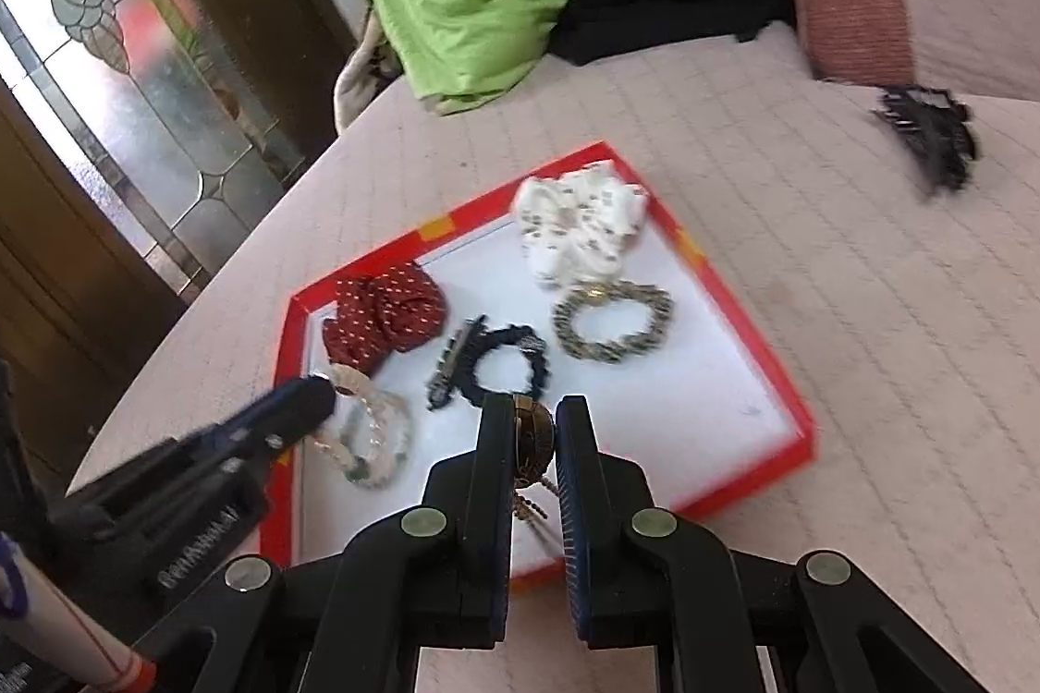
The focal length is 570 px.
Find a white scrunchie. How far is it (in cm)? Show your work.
Position in the image: (580, 220)
Edges: (523, 239), (646, 209)
Size in pixels = √((646 − 523)² + (239 − 209)²) = 127 px
Actual size ≈ 7.6 cm
Distance = focal length × actual size / size in pixels = 570 × 7.6 / 127 = 34.1 cm
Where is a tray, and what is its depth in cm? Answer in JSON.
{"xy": [713, 419], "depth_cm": 23.9}
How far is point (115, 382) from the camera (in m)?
0.744
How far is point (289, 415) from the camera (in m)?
0.196
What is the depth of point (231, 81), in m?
0.879
